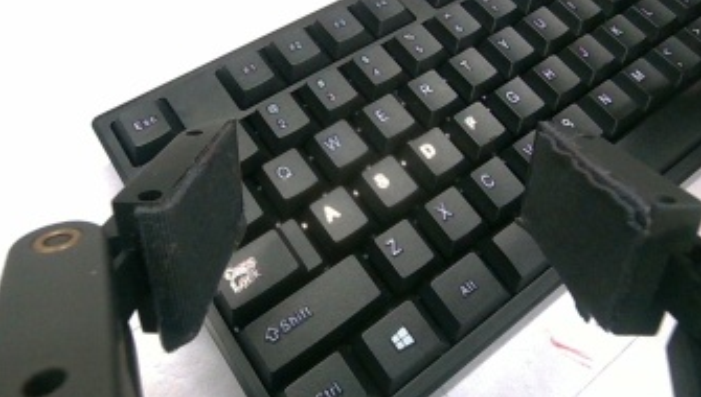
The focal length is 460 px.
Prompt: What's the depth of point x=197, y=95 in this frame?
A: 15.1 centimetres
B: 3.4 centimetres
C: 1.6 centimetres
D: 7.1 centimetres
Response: A

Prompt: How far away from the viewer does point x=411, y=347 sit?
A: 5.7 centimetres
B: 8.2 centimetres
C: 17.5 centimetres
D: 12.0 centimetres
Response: D

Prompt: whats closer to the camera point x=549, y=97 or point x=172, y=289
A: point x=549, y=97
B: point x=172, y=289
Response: B

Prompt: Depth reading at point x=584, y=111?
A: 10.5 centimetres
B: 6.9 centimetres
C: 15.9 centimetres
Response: C

